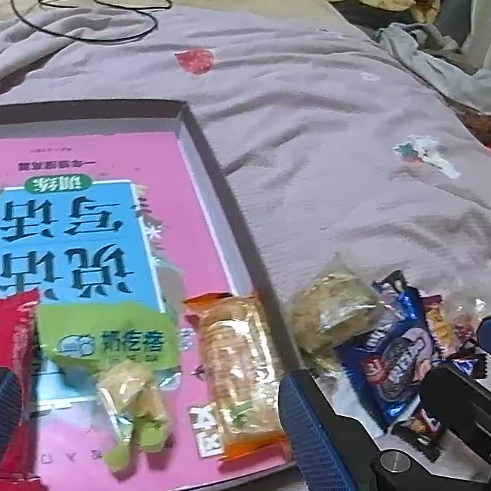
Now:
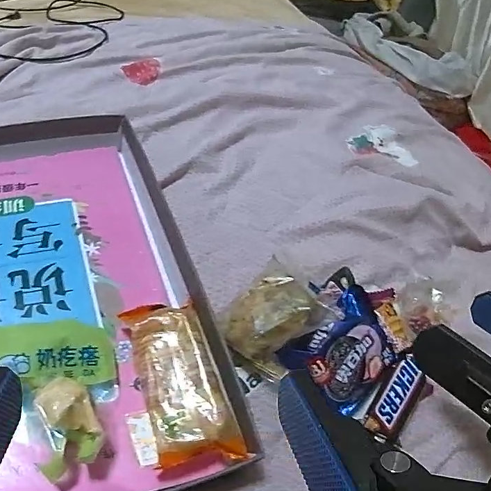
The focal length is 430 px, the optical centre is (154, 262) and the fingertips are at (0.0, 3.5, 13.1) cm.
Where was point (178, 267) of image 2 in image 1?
[242, 257]
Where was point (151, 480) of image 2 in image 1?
[212, 472]
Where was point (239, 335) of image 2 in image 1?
[303, 329]
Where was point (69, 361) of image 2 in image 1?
[133, 345]
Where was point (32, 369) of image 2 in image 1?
[97, 351]
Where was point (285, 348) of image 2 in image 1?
[344, 345]
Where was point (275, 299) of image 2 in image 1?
[341, 295]
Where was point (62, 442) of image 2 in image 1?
[128, 429]
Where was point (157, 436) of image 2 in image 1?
[223, 426]
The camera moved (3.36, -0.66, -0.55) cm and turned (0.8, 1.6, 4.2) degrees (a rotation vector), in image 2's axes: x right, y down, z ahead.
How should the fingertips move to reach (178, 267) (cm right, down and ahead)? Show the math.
Match in image 1: (242, 257)
Lens distortion: small
Corrected for the turn = (242, 257) rotated by (-0.8, -1.6, -4.2) degrees = (229, 257)
Shift in x = 229 - 178 = 51 px
Pixels from centre = 229 - 154 = 75 px
Depth = (focal length * move right - pixels from centre * move ahead) / shift = (430 * 3.36 - 75 * (-0.55)) / 51 = (1444.8 - (-41.25)) / 51 = 1486.05 / 51 = 29.1 cm
Right of the camera = (x - centre x) * depth / focal length = (178 - 154) * 29.1 / 430 = 1.6 cm
Down from the camera = (y - centre y) * depth / focal length = (267 - 262) * 29.1 / 430 = 0.3 cm
Offset = (right, down, depth) - fingertips = (1.6, 0.3, 29.1) - (0.0, 3.5, 13.1) = (1.6, -3.2, 16.0) cm
Between the fingers? no
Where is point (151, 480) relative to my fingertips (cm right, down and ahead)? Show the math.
Match in image 1: (212, 472)
Lens distortion: too large to triangulate
Estimated depth ~ 20.9 cm
Right of the camera ~ -0.1 cm
Down from the camera ~ 11.6 cm
Offset = (right, down, depth) - fingertips = (-0.1, 11.6, 20.9) - (0.0, 3.5, 13.1) = (-0.1, 8.1, 7.8) cm
Between the fingers? no
